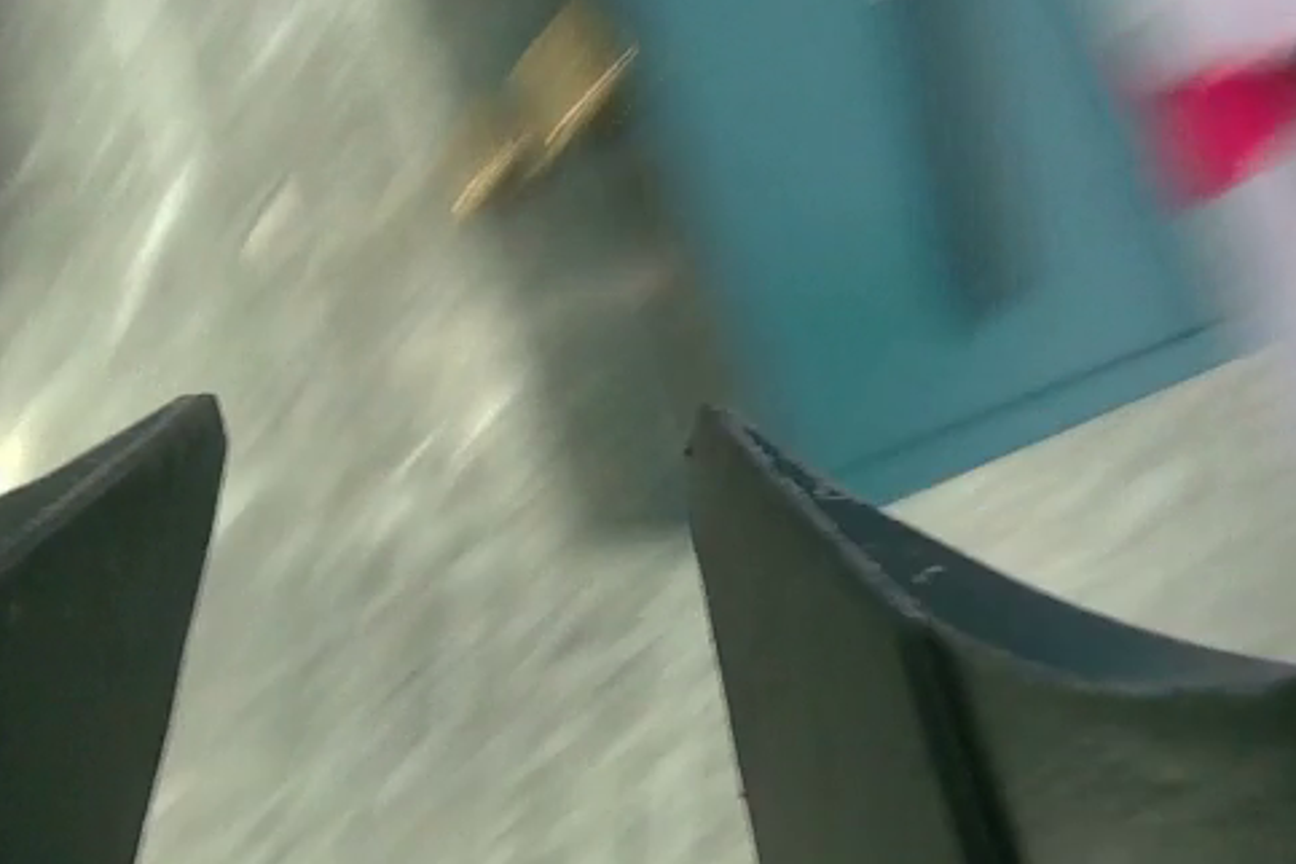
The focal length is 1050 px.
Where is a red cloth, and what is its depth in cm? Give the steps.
Pixel: (1227, 119)
Edge pixels: (1219, 68), (1269, 160)
Apparent span = √((1269 − 1219)² + (160 − 68)²) = 105 px
True span ≈ 5.6 cm
Depth = focal length × true span / apparent span = 1050 × 5.6 / 105 = 56.0 cm
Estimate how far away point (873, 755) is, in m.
0.077
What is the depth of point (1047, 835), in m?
0.057
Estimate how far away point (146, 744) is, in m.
0.119
